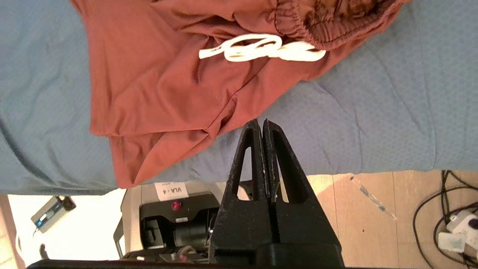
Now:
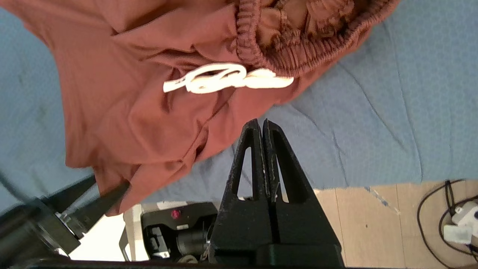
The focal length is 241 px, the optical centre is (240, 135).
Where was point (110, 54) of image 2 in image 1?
[143, 25]
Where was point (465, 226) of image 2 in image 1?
[459, 234]
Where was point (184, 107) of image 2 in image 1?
[215, 77]
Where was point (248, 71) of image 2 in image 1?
[283, 43]
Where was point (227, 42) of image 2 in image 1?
[266, 13]
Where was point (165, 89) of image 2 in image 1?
[200, 56]
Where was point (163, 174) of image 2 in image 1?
[185, 145]
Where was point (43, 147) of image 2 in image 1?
[61, 116]
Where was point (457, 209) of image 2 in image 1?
[451, 217]
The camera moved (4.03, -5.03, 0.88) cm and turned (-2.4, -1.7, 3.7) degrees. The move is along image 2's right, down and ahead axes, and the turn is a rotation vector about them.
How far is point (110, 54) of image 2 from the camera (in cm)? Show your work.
In image 1: (143, 25)
Lens distortion: small
Corrected for the turn = (143, 25) rotated by (2.4, 1.7, -3.7) degrees = (142, 20)
Shift in y = 20 − 54 = -34 px
Pixels from centre = 20 − 135 = -115 px
Depth = (focal length × move down − pixels from centre × move ahead) / shift = (241 × (-5.03) − (-115) × 0.88) / (-34) = (-1212.23 − (-101.2)) / (-34) = -1111.03 / (-34) = 32.7 cm
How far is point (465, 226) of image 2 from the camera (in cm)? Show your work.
In image 1: (459, 234)
Lens distortion: small
Corrected for the turn = (459, 234) rotated by (2.4, 1.7, -3.7) degrees = (475, 210)
Shift in y = 210 − 226 = -16 px
Pixels from centre = 210 − 135 = 75 px
Depth = (focal length × move down − pixels from centre × move ahead) / shift = (241 × (-5.03) − 75 × 0.88) / (-16) = (-1212.23 − 66) / (-16) = -1278.23 / (-16) = 79.9 cm
